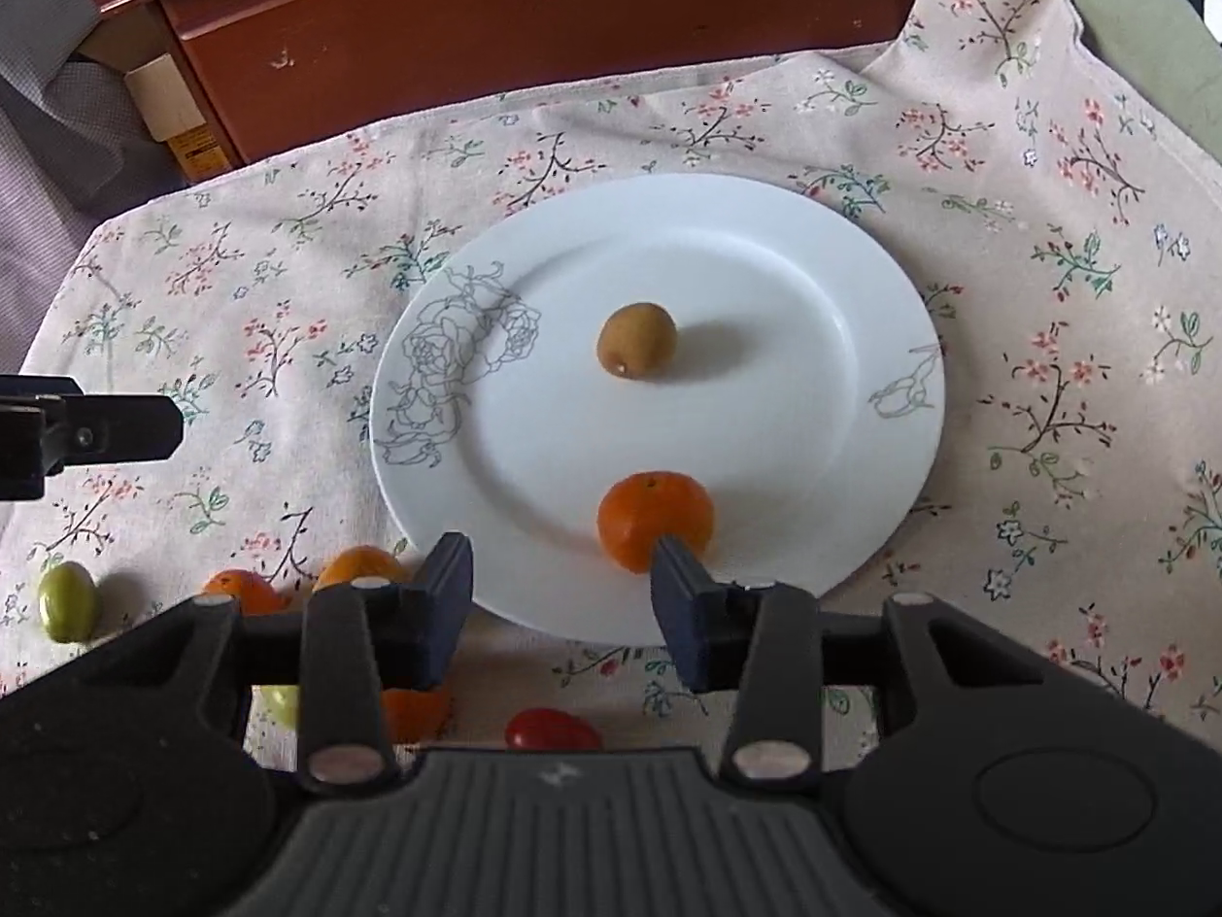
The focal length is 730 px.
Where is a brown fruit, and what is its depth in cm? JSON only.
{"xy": [634, 344], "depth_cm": 25.1}
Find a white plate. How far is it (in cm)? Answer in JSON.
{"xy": [801, 391], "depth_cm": 24.2}
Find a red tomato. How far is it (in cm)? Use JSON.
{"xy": [531, 730], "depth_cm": 18.2}
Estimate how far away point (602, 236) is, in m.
0.30
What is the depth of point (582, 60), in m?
0.37
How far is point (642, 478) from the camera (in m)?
0.21
